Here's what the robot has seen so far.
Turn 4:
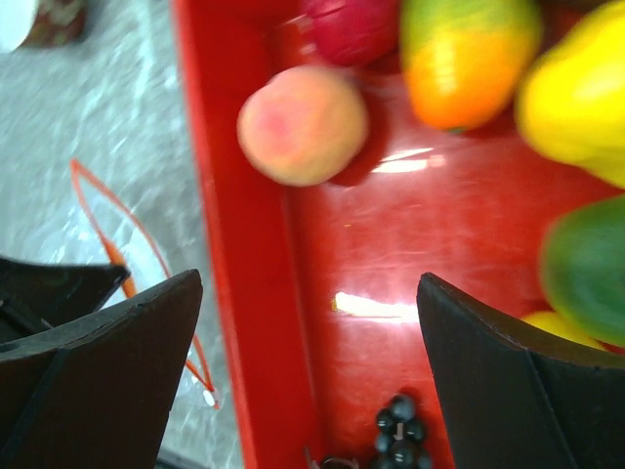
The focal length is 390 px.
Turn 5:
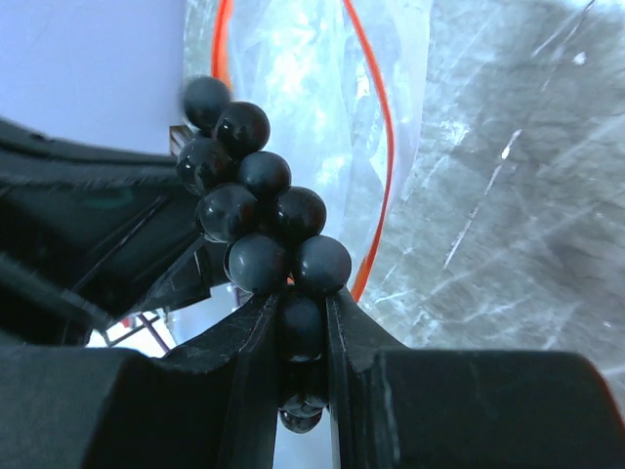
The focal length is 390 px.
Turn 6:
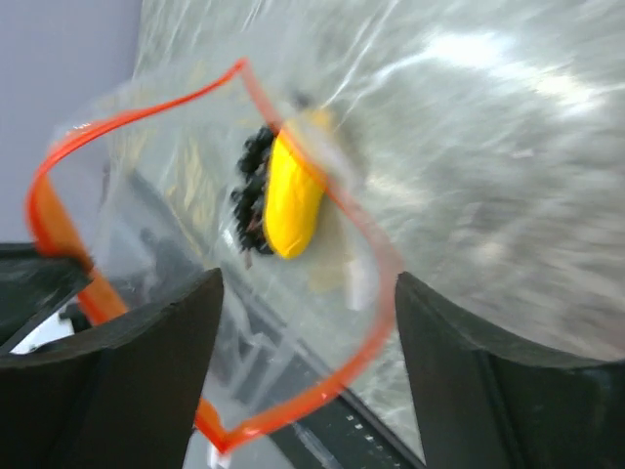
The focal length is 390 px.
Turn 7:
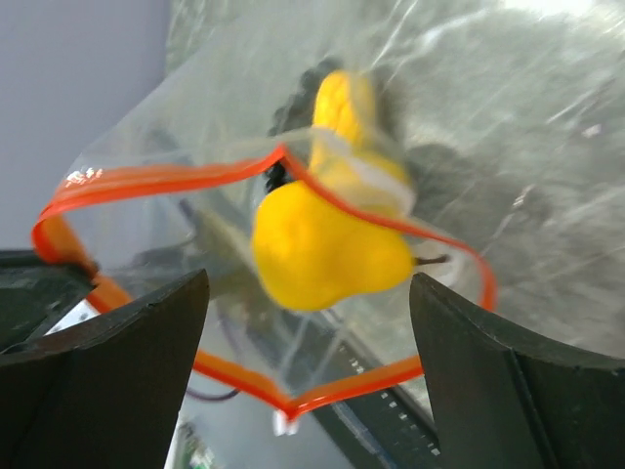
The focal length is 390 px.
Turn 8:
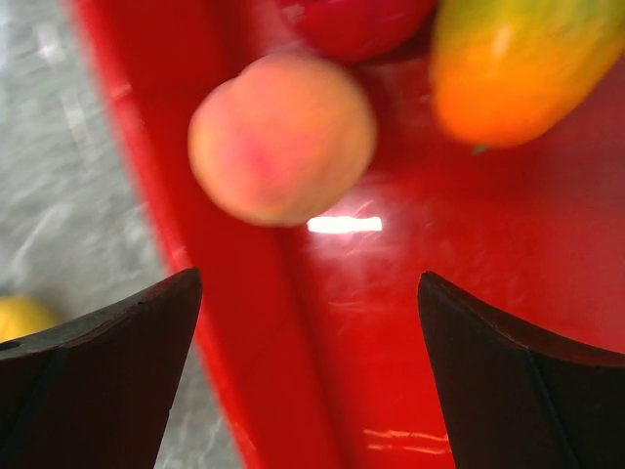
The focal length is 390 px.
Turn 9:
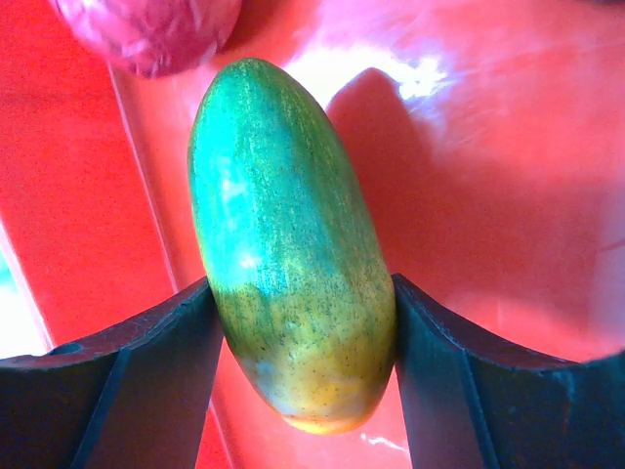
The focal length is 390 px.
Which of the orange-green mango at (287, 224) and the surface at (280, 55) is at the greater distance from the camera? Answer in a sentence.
Between the surface at (280, 55) and the orange-green mango at (287, 224), the one that lies farther from the camera is the surface at (280, 55).
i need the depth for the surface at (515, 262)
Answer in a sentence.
The surface at (515, 262) sits 142 mm from the camera.
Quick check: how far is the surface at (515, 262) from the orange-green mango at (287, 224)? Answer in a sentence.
distance from the surface at (515, 262) to the orange-green mango at (287, 224) is roughly 92 mm
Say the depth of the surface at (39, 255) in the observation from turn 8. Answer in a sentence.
The camera's distance to the surface at (39, 255) in the observation from turn 8 comes out to 313 mm.
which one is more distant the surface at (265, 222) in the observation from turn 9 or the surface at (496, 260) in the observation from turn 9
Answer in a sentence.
Seen from the camera, of the surface at (265, 222) in the observation from turn 9 and the surface at (496, 260) in the observation from turn 9 the further one is the surface at (496, 260) in the observation from turn 9.
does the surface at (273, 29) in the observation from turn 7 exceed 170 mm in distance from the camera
yes
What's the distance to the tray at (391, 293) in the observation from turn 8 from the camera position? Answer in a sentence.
Judging by eye, the tray at (391, 293) in the observation from turn 8 is 233 mm from the camera.
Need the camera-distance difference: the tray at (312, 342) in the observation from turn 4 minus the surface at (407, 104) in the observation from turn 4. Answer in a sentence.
The range offset of the tray at (312, 342) in the observation from turn 4 beyond the surface at (407, 104) in the observation from turn 4 is 60 mm.
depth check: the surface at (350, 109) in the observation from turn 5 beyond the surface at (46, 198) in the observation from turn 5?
yes
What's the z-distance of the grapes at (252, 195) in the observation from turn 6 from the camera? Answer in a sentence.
The estimated depth of the grapes at (252, 195) in the observation from turn 6 from the camera is 361 mm.
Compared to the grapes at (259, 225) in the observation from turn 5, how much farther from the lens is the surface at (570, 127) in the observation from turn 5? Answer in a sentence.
The depth gap between the grapes at (259, 225) in the observation from turn 5 and the farther surface at (570, 127) in the observation from turn 5 is 72 mm.
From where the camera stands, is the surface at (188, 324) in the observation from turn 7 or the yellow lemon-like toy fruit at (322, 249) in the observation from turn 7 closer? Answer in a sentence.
Checking the surface at (188, 324) in the observation from turn 7 against the yellow lemon-like toy fruit at (322, 249) in the observation from turn 7, the one with less depth is the surface at (188, 324) in the observation from turn 7.
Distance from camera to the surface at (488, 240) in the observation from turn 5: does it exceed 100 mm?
yes
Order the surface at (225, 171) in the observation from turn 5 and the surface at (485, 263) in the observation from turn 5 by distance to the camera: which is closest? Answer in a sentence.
Looking at the surface at (225, 171) in the observation from turn 5 and the surface at (485, 263) in the observation from turn 5, what sits nearer the lens is the surface at (225, 171) in the observation from turn 5.
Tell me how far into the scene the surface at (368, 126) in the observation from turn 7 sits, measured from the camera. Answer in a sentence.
The estimated depth of the surface at (368, 126) in the observation from turn 7 from the camera is 290 mm.
